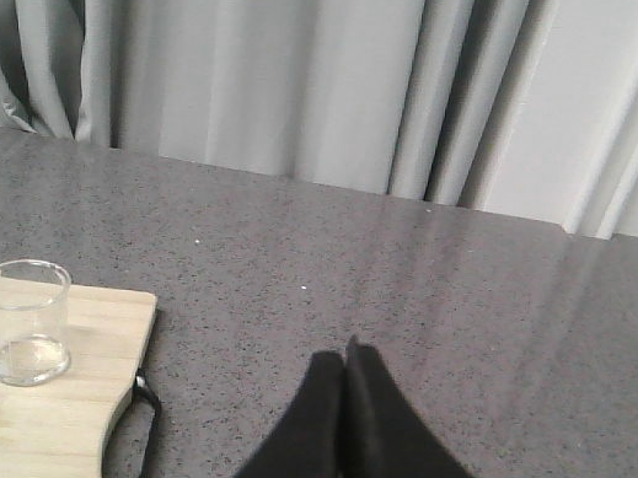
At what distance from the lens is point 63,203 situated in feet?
1.976

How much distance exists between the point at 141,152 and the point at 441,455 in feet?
2.348

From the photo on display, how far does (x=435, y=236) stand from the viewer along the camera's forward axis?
69.2 cm

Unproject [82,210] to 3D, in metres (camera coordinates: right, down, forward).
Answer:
(-0.228, -0.028, 0.597)

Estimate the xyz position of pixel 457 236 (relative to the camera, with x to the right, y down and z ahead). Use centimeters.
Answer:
(16.4, -0.3, 70.3)

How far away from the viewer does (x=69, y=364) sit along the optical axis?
393 mm

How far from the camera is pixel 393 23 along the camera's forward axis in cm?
67.2

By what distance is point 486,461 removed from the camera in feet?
1.331

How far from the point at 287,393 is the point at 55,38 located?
485 millimetres

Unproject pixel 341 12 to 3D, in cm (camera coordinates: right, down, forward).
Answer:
(2.5, -25.8, 68.4)

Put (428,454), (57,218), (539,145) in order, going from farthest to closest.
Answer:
(539,145), (57,218), (428,454)

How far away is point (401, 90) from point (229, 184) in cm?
23.1

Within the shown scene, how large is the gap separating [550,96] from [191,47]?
0.428 m

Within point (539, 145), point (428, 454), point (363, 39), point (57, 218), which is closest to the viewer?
point (428, 454)

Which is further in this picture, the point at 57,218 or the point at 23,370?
the point at 57,218

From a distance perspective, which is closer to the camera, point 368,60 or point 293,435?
point 293,435

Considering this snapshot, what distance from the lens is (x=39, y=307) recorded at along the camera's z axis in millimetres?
347

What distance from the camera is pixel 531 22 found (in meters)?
0.684

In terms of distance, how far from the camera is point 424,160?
0.757 meters

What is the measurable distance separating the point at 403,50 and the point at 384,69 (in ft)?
0.102

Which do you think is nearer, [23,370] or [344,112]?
[23,370]

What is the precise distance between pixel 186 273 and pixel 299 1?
1.112 feet

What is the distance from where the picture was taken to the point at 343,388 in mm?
96
